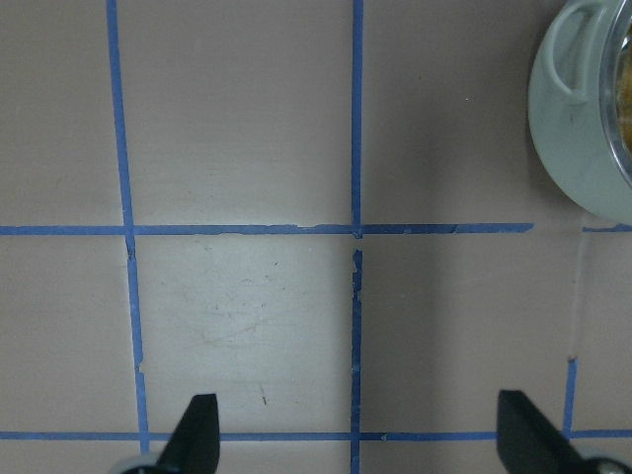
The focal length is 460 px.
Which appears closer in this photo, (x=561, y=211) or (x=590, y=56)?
(x=590, y=56)

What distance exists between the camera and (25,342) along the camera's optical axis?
19.33 inches

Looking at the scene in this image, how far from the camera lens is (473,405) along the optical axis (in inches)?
19.79

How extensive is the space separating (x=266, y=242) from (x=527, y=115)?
0.939 ft

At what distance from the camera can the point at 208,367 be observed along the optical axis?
495 millimetres

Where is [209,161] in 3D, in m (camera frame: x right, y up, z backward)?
(-0.113, 0.074, -0.457)

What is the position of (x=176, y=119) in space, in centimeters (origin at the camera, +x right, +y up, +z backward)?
(-14.4, 11.3, -44.9)

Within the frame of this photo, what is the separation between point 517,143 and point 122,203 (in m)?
0.397

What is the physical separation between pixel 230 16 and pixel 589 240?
1.365 ft

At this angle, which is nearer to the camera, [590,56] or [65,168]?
[590,56]

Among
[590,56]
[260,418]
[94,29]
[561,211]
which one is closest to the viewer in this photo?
[590,56]

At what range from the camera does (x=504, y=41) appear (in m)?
0.435

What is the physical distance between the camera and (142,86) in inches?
17.43

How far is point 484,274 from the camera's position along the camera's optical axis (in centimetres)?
47.7

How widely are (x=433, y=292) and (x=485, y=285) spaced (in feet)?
0.179

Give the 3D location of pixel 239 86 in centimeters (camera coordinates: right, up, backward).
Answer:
(-8.1, 14.4, -44.3)

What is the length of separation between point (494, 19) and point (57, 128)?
0.432m

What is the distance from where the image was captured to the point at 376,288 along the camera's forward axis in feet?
1.574

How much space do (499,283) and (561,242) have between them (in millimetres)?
75

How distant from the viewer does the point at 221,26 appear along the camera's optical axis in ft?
1.416

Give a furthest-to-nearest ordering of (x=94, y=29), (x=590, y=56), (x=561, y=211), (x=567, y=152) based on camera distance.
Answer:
(x=561, y=211), (x=94, y=29), (x=567, y=152), (x=590, y=56)

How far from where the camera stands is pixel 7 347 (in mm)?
492

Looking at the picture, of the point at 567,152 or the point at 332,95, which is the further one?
the point at 332,95
